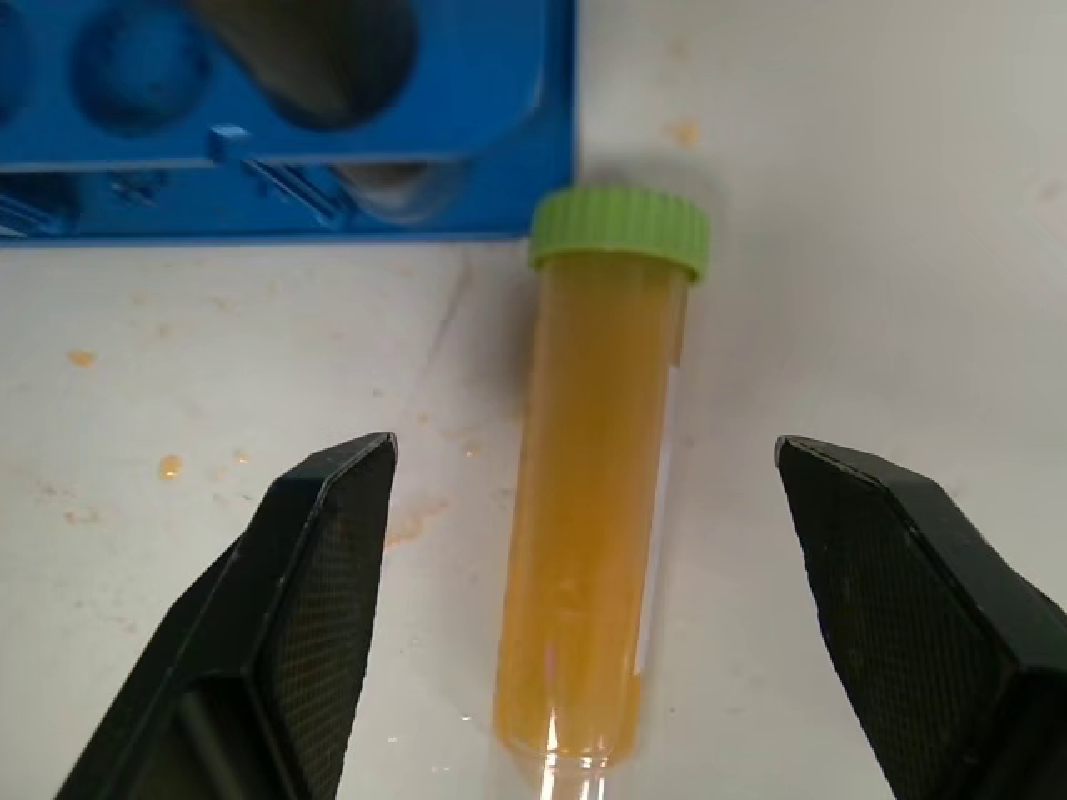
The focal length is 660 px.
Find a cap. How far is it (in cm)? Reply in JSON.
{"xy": [636, 220], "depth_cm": 12.8}
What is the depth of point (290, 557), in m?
0.065
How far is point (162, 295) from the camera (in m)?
0.173
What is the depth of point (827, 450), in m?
0.091
